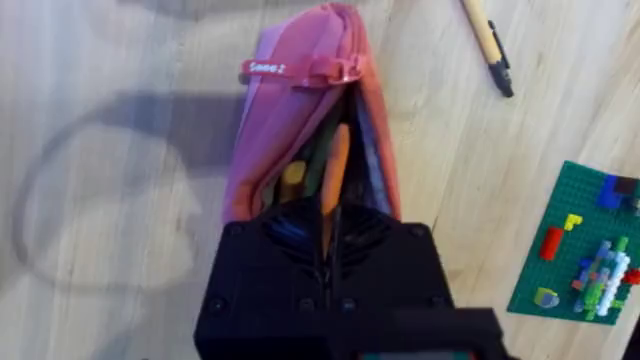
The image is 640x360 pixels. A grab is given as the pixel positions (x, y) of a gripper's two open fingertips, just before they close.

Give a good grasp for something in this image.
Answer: [[535, 275], [545, 310]]

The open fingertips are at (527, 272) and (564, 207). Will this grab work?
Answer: Yes

